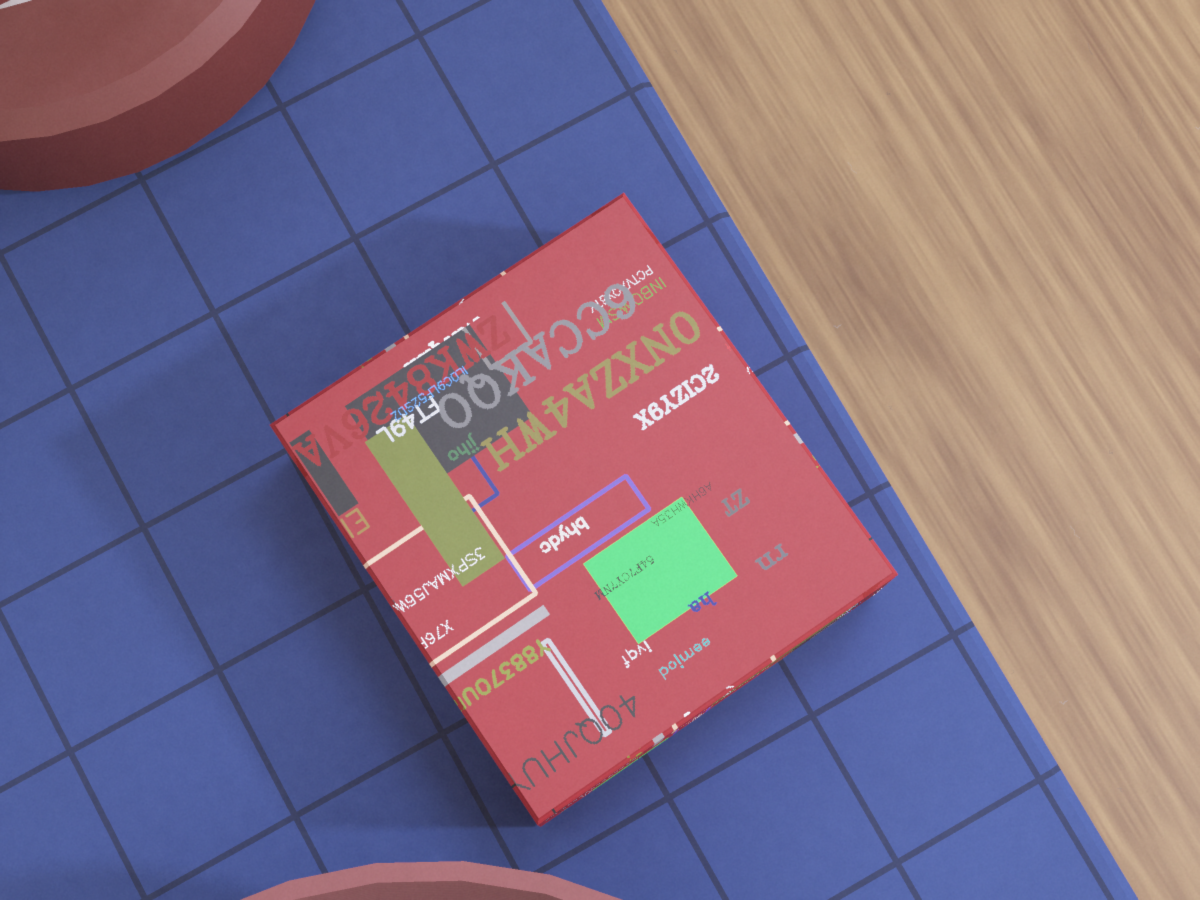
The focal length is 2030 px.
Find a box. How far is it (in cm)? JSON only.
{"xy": [583, 507], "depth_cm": 34.1}
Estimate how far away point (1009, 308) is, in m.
1.079
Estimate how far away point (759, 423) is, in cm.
34.4
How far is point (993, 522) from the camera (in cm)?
105.7
